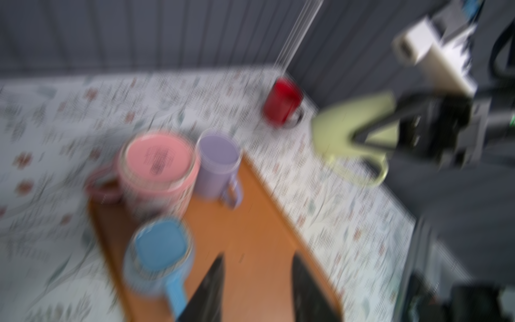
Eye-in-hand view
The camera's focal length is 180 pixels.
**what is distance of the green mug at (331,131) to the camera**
252 mm

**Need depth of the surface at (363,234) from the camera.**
453 mm

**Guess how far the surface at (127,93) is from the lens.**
370 mm

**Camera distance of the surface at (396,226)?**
524 mm

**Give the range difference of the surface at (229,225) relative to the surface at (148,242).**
146 mm

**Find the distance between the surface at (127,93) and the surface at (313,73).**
605 mm

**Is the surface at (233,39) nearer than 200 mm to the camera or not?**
No

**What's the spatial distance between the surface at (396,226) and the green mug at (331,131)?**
457 mm

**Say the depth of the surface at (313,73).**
693 mm

